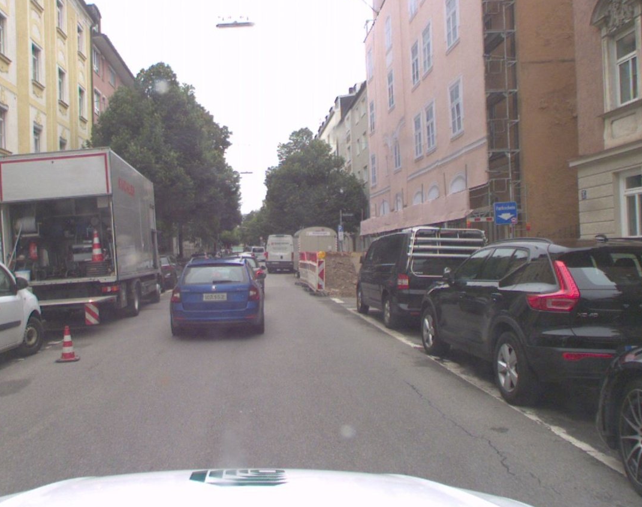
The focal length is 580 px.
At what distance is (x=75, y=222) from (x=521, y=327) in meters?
11.8

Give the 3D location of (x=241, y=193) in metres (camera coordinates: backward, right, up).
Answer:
(-44.63, -6.42, 4.59)

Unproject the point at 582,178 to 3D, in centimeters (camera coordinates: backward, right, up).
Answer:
(-1788, 717, 209)

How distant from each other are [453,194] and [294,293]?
6783mm

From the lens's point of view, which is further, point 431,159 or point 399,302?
point 431,159

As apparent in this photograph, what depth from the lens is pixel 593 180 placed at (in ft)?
57.0

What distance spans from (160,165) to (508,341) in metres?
24.7

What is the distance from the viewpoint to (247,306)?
1002 cm

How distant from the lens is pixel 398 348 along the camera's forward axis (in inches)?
363

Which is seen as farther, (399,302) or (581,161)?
(581,161)

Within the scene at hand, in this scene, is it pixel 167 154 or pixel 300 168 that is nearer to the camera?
pixel 167 154

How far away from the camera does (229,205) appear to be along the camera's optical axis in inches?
1756

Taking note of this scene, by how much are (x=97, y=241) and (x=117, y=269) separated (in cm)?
81

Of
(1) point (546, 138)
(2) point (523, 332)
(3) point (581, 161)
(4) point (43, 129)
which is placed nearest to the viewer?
(2) point (523, 332)

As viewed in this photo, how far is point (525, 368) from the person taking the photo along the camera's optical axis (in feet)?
18.7

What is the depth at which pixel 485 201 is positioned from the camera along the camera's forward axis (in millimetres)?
24748

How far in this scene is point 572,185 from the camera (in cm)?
2126

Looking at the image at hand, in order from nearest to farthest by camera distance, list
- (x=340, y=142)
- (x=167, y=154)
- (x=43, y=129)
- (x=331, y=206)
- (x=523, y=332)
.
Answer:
(x=523, y=332)
(x=43, y=129)
(x=167, y=154)
(x=331, y=206)
(x=340, y=142)

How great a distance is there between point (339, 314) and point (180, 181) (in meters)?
17.1

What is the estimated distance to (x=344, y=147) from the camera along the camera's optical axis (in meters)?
59.0

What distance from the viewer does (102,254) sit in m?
12.2

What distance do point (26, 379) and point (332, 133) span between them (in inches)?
2433

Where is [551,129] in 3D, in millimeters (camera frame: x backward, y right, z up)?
(-21209, 7561, 4157)
